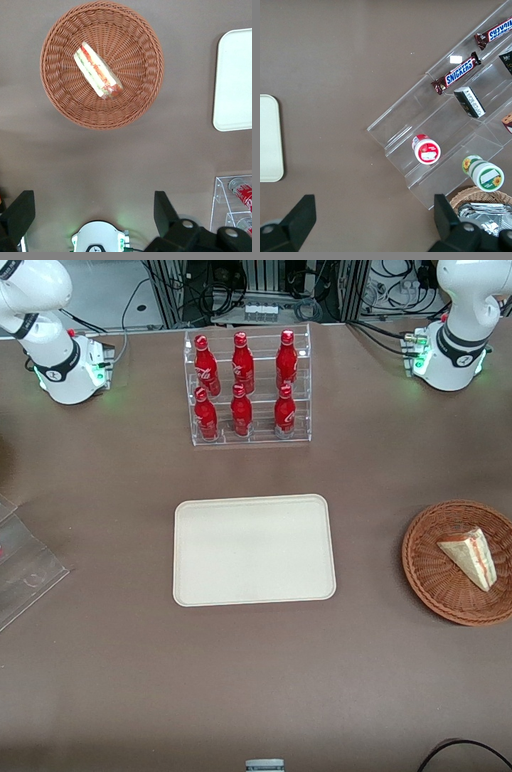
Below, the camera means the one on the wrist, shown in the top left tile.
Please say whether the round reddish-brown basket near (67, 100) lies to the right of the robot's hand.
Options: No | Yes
No
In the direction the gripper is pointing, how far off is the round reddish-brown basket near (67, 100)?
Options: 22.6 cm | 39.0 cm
39.0 cm
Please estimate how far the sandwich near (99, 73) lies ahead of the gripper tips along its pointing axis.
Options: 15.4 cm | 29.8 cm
29.8 cm
